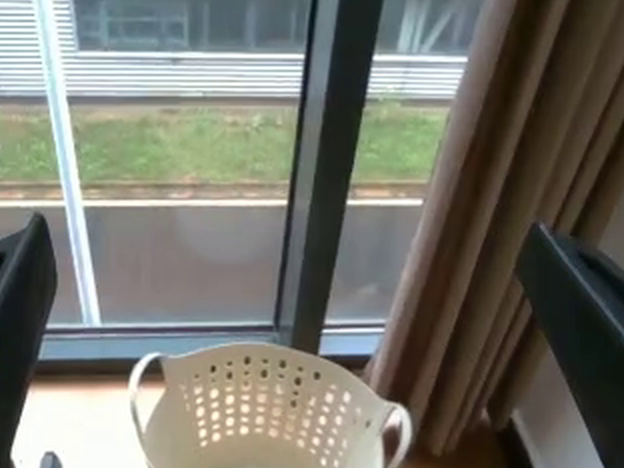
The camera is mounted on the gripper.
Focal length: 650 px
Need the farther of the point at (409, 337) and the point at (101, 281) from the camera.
The point at (101, 281).
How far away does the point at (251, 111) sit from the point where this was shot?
1.28 m.
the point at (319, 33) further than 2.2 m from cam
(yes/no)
No.
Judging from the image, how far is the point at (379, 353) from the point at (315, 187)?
0.41 m.
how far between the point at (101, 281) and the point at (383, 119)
0.76 m.
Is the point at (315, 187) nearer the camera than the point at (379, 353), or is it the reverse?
The point at (315, 187).
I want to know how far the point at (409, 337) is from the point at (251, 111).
0.54 m.
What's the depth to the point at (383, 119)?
1.32 m.
